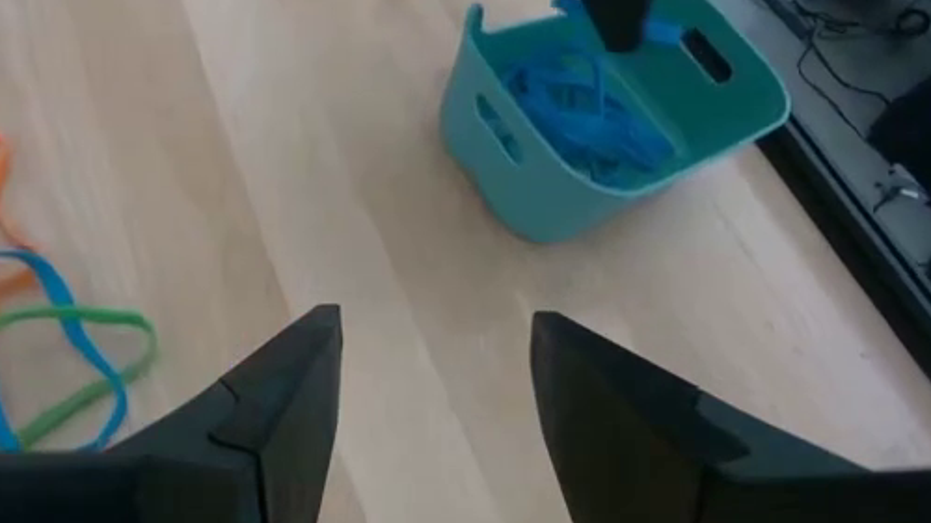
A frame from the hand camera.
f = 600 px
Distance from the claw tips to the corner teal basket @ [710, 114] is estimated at 26.8 centimetres.
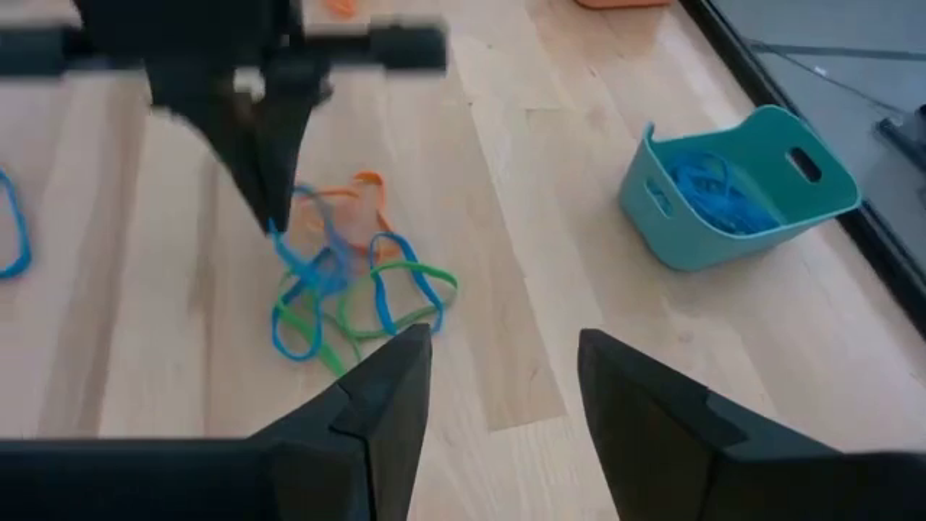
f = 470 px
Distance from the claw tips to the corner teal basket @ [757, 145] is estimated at 37.6 centimetres.
